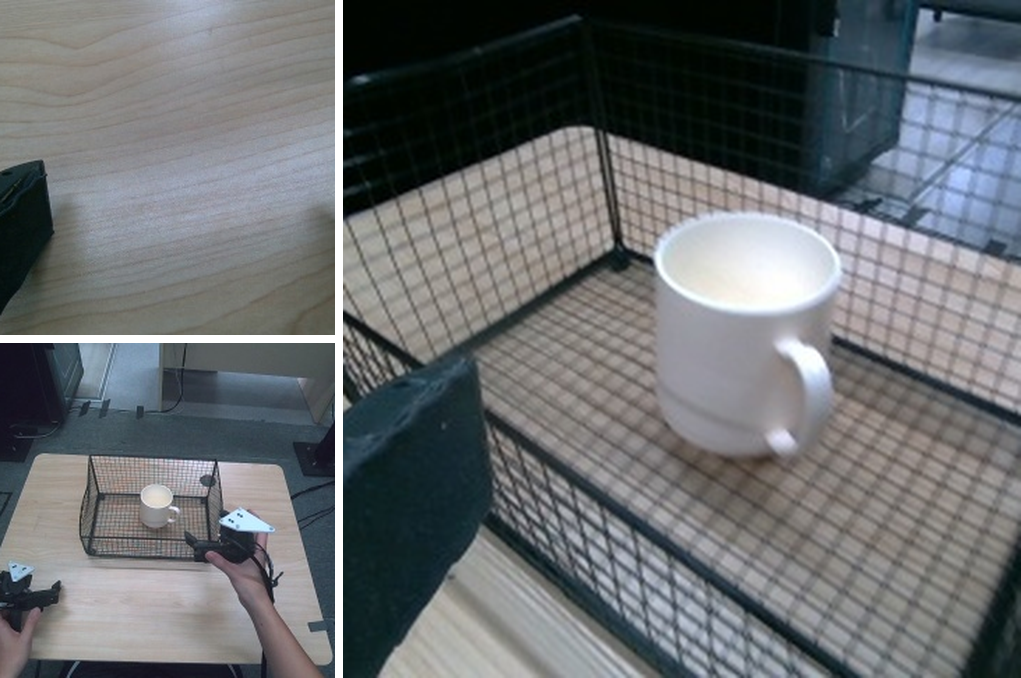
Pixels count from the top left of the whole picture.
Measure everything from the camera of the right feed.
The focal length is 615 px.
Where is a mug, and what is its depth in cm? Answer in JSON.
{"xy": [745, 332], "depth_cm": 24.0}
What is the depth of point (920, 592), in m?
0.254
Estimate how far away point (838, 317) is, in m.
0.399
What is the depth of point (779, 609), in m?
0.249
